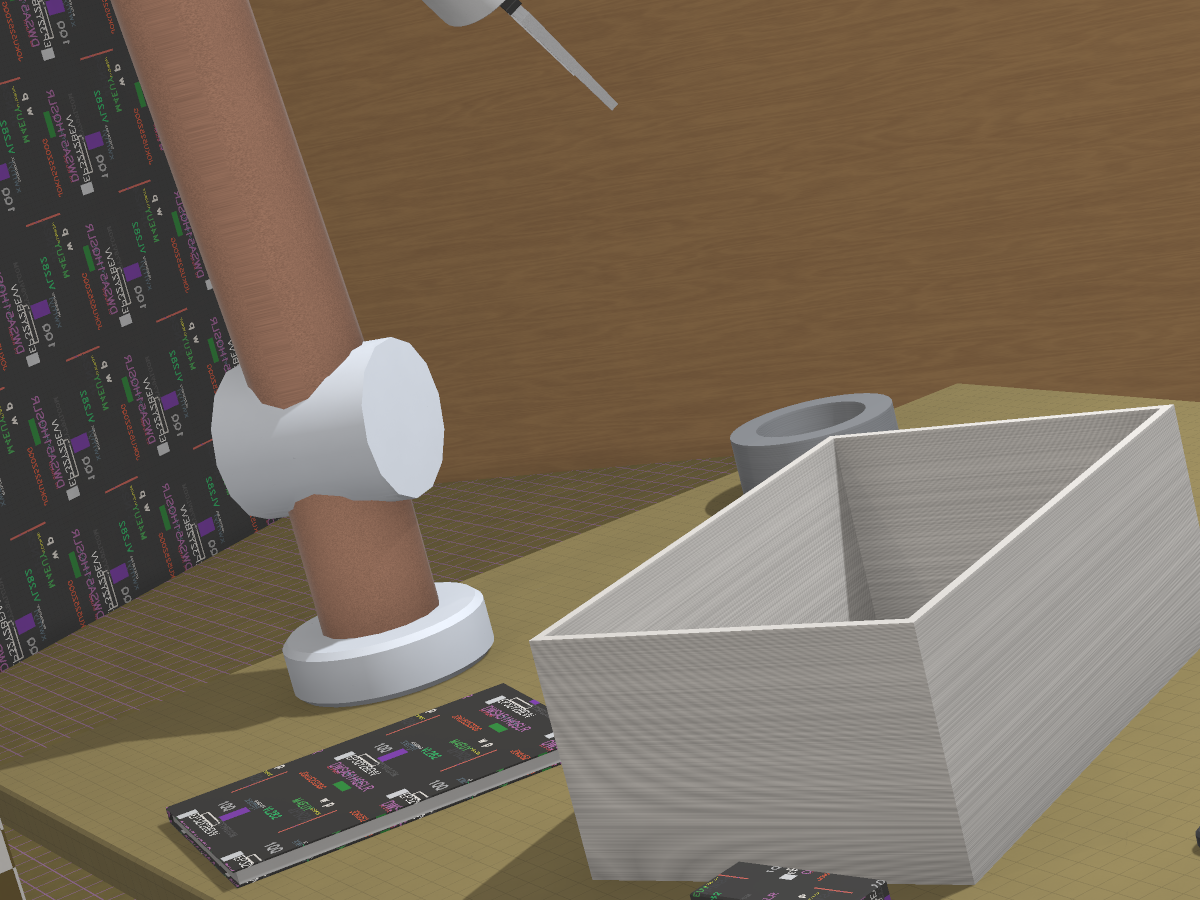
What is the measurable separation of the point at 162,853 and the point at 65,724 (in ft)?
10.65

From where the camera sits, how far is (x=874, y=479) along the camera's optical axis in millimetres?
1501

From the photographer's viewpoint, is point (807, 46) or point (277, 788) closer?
point (277, 788)

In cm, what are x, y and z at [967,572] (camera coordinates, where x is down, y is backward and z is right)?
(5.3, -121.1, 16.0)

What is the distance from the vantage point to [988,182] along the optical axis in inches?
191.46

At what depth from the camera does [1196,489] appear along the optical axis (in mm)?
1671

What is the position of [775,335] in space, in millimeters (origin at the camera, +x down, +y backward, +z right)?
(-213, -5193, 327)

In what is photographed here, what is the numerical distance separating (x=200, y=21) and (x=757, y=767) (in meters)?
0.59

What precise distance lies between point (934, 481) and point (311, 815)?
37.3 cm

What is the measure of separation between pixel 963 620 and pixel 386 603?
1.826ft

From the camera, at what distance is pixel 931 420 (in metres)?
2.00

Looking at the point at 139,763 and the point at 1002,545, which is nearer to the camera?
the point at 1002,545

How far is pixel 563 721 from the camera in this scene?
4.202 ft

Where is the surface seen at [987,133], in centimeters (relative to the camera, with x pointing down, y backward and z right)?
(-54.9, -483.4, 67.2)

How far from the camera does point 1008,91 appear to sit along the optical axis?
478.8 centimetres

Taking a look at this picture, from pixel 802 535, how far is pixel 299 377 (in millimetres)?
340

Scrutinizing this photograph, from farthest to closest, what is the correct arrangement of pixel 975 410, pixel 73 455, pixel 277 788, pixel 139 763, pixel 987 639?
pixel 73 455 → pixel 975 410 → pixel 139 763 → pixel 277 788 → pixel 987 639

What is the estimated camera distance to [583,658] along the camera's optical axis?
1.26 meters

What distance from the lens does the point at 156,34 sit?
1573mm

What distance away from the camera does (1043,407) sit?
195.5 cm

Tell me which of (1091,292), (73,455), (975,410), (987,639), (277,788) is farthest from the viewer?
(73,455)

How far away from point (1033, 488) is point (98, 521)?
4.07 metres

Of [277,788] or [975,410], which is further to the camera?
[975,410]
